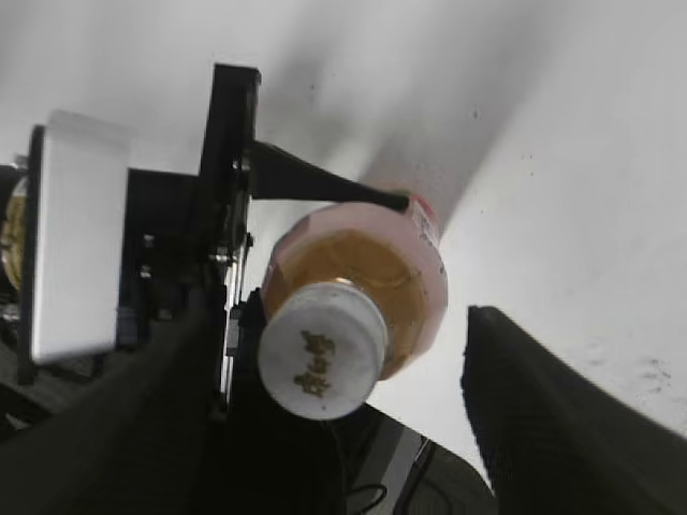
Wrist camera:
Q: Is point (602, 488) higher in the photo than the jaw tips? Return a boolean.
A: false
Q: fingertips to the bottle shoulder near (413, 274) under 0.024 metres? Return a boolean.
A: false
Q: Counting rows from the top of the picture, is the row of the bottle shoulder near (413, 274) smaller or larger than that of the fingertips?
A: smaller
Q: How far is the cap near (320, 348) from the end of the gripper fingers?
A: about 0.005 metres
